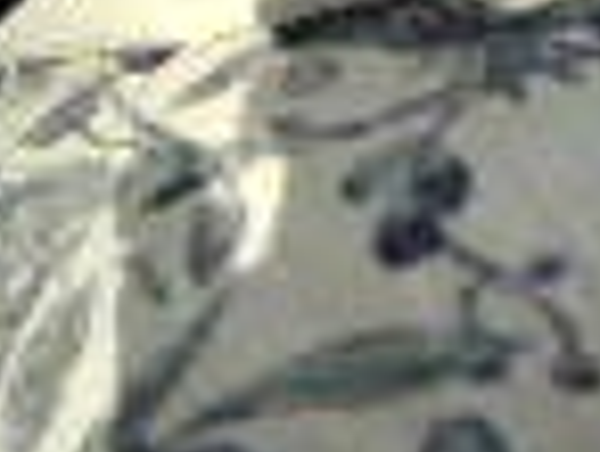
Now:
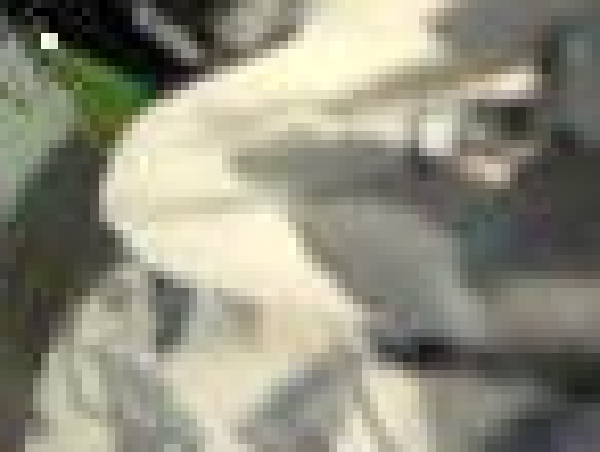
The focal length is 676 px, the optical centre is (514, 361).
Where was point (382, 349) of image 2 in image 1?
[129, 65]
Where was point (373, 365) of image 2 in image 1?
[123, 77]
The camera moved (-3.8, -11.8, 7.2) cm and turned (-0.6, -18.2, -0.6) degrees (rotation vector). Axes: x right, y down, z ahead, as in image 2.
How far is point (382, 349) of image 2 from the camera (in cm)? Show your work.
Same point in image 1: (129, 65)
Lens distortion: too large to triangulate
Depth: about 18.7 cm
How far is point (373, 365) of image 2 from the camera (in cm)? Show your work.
Same point in image 1: (123, 77)
Lens distortion: too large to triangulate
Depth: about 18.5 cm
